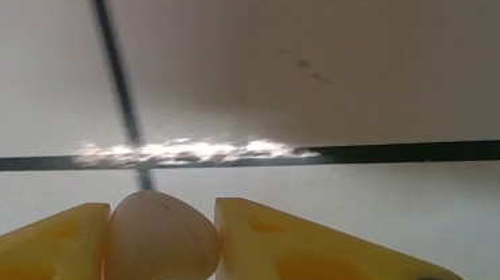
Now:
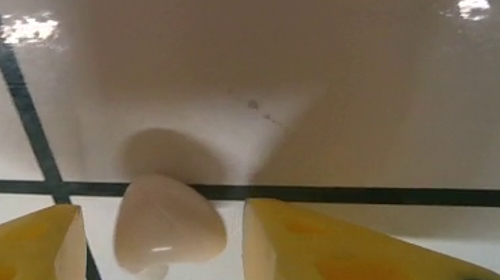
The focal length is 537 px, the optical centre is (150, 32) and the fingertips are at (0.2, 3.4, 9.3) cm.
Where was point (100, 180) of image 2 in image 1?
[178, 152]
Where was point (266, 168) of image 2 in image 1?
[313, 129]
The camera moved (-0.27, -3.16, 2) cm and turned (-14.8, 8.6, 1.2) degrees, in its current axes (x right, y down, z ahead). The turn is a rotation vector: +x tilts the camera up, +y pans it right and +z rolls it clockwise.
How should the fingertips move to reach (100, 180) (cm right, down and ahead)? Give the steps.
Same point in image 1: (178, 152)
Lens distortion: small
Corrected for the turn = (178, 152) rotated by (14.8, -8.6, -1.2) degrees = (98, 11)
Shift in y = 11 - 180 = -169 px
Pixels from centre = 11 - 32 = -21 px
Depth = (focal length * move down - pixels from centre * move ahead) / shift = (537 * (-3.16) - (-21) * 2) / (-169) = (-1696.92 - (-42)) / (-169) = -1654.92 / (-169) = 9.8 cm
Right of the camera = (x - centre x) * depth / focal length = (100 - 150) * 9.8 / 537 = -0.9 cm
Down from the camera = (y - centre y) * depth / focal length = (180 - 32) * 9.8 / 537 = 2.7 cm
Offset = (right, down, depth) - fingertips = (-0.9, 2.7, 9.8) - (0.2, 3.4, 9.3) = (-1.1, -0.7, 0.5) cm
If I closed now, would that point be between the fingertips? maybe
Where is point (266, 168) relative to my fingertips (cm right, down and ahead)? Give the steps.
Same point in image 1: (313, 129)
Lens distortion: small
Corrected for the turn = (313, 129) rotated by (14.8, -8.6, -1.2) degrees = (227, -14)
Shift in y = -14 - 168 = -182 px
Pixels from centre = -14 - 32 = -46 px
Depth = (focal length * move down - pixels from centre * move ahead) / shift = (537 * (-3.16) - (-46) * 2) / (-182) = (-1696.92 - (-92)) / (-182) = -1604.92 / (-182) = 8.8 cm
Right of the camera = (x - centre x) * depth / focal length = (266 - 150) * 8.8 / 537 = 1.9 cm
Down from the camera = (y - centre y) * depth / focal length = (168 - 32) * 8.8 / 537 = 2.2 cm
Offset = (right, down, depth) - fingertips = (1.9, 2.2, 8.8) - (0.2, 3.4, 9.3) = (1.7, -1.2, -0.5) cm
If I closed now, would that point be between the fingertips? maybe
